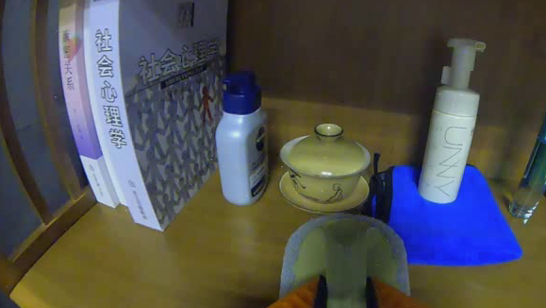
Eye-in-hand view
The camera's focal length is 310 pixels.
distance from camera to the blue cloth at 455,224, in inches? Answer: approx. 9.1 inches
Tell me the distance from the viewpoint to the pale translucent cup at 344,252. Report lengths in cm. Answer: approx. 15.2 centimeters
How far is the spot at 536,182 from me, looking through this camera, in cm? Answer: approx. 22.6 centimeters
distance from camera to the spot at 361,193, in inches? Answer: approx. 11.2 inches
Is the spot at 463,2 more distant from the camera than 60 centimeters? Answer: no
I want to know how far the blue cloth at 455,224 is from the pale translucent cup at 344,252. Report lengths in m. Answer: approx. 0.145 meters
